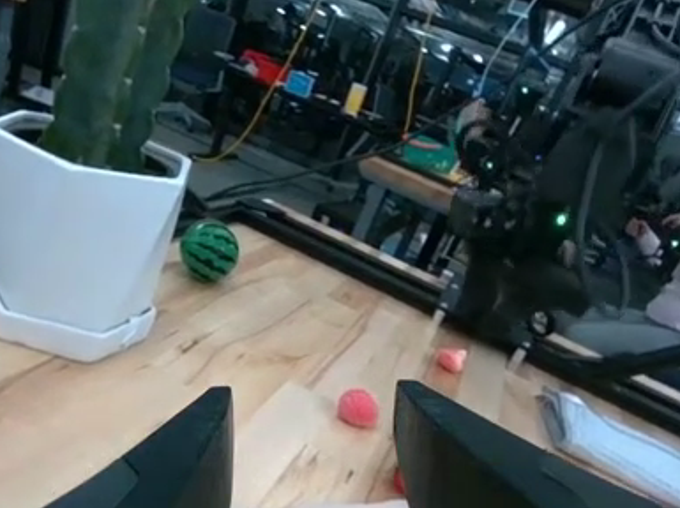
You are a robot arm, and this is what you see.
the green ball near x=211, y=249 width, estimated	6 cm
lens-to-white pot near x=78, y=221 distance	35 cm
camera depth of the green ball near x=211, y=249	58 cm
